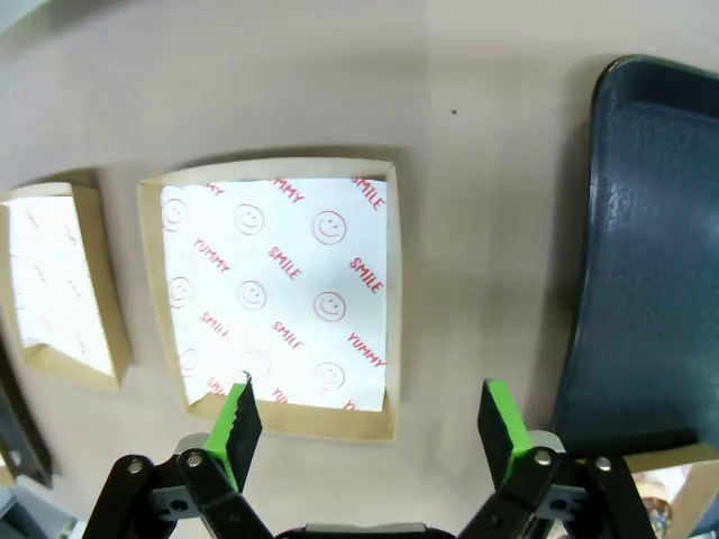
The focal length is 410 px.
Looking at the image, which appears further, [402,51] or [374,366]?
[374,366]

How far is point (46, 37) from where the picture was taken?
0.641 ft

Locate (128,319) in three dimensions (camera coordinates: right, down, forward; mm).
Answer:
(-161, 29, 252)

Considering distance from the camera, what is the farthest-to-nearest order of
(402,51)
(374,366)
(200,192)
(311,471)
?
(311,471) > (374,366) > (200,192) > (402,51)

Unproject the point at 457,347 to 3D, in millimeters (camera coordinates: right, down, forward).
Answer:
(53, 38, 216)

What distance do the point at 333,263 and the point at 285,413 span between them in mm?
99

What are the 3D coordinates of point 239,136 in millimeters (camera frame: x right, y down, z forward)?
(-63, -74, 199)

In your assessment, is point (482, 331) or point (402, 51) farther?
point (482, 331)

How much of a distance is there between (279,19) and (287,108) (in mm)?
49

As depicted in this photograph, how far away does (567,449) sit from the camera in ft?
0.72

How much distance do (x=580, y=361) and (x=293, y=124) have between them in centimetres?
19.8

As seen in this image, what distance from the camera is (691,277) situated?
6.85 inches

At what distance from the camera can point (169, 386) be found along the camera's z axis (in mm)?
265

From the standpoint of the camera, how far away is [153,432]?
0.29 m

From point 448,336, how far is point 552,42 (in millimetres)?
162

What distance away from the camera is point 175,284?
0.721 feet

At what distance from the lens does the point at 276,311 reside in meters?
0.23

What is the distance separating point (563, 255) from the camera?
0.624ft

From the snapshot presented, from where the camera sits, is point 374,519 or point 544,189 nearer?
point 544,189

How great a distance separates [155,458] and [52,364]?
0.396 ft

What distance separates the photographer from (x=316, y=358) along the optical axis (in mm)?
232

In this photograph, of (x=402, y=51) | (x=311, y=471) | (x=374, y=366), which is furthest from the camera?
(x=311, y=471)

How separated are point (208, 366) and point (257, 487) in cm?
11.9
